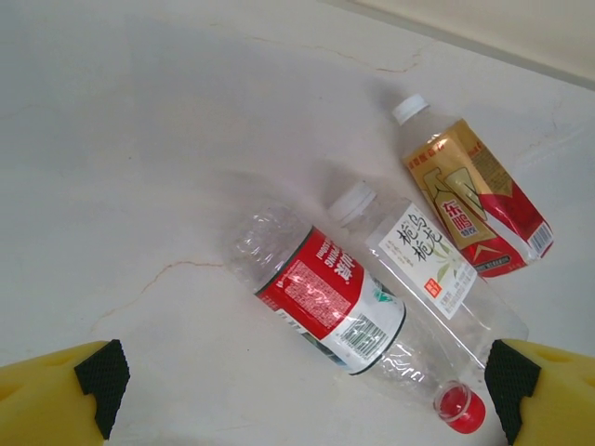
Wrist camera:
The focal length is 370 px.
**Question:** Tell me: the red-label bottle at (330, 302) or the table at (139, 139), which is nearer the camera?
**Answer:** The red-label bottle

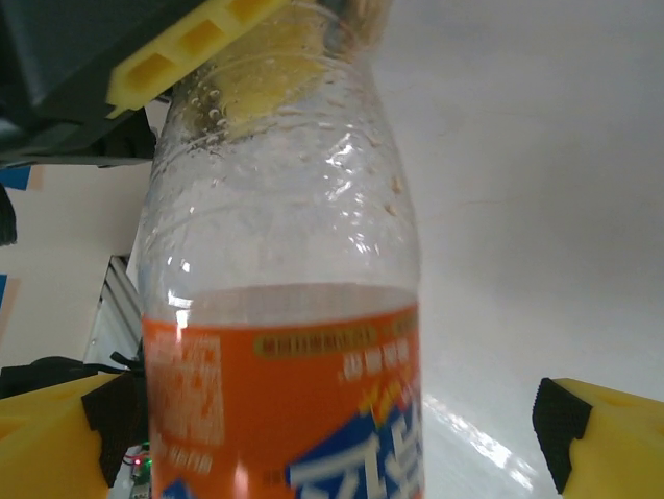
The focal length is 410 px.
**Question:** Tell me: the surface at (297, 310) or the surface at (477, 425), which is nearer the camera?
**Answer:** The surface at (297, 310)

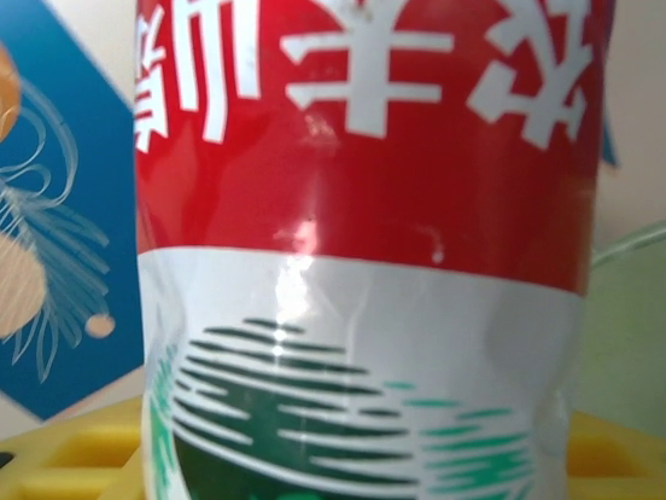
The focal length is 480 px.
**Question:** Tell me: the surface at (152, 387) or the surface at (637, 191), which is nearer the camera?
**Answer:** The surface at (152, 387)

